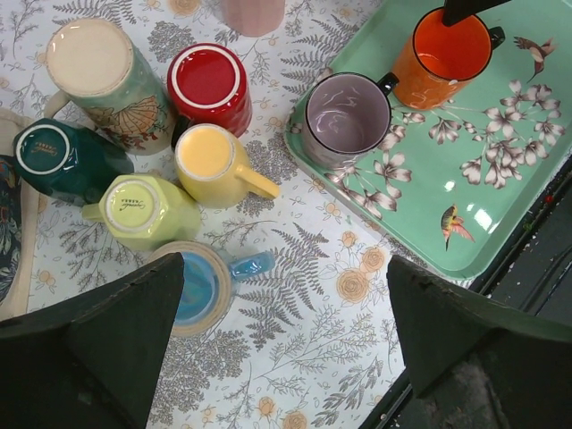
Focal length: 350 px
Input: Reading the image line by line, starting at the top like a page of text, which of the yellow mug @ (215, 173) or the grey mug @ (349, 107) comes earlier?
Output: the grey mug
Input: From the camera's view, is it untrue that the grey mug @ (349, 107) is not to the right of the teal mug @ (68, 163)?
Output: yes
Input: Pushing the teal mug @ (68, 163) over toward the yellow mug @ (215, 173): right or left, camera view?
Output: right
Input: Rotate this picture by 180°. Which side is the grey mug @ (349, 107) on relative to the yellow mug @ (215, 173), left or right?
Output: left
